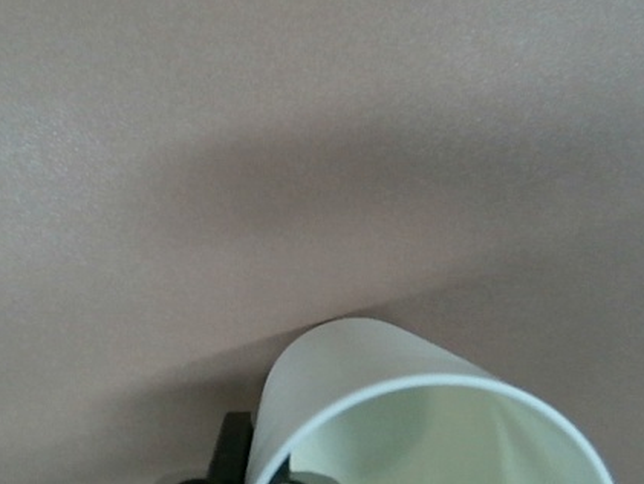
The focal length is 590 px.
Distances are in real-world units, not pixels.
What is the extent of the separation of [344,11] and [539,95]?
2.59 inches

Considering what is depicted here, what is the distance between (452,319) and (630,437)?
0.077 metres

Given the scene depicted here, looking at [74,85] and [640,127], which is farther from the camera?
[640,127]

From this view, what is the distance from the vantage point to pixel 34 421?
0.175m

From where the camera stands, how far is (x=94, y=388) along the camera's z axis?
6.95 inches

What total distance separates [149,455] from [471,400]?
102 millimetres

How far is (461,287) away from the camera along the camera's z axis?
19.0cm

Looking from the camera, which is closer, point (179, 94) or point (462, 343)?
point (179, 94)

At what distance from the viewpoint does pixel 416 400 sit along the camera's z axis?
0.650 ft

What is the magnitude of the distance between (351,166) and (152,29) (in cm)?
7.0

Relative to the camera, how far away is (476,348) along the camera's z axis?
0.632ft

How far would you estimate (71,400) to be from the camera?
17.6 cm

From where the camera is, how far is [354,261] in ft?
0.603

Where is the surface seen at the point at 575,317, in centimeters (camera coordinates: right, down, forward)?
(8.3, 2.5, 19.7)

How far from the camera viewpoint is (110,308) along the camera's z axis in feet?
0.573

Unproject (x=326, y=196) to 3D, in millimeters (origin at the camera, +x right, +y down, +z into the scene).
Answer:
(1, -14, 181)

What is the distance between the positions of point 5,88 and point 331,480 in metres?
0.138

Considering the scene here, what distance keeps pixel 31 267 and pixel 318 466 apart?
4.35 inches

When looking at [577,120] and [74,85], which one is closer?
[74,85]

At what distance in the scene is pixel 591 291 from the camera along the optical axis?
0.196 meters

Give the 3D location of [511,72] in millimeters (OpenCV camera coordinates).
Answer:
(58, -52, 185)
